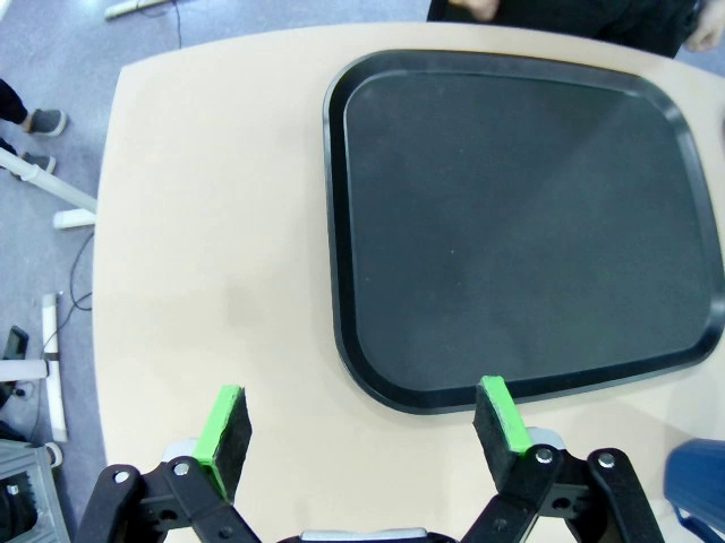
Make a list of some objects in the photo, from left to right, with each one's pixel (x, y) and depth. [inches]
1. gray shoe: [44, 122]; 45.7 in
2. gray shoe: [47, 163]; 46.7 in
3. black serving tray: [547, 226]; 10.9 in

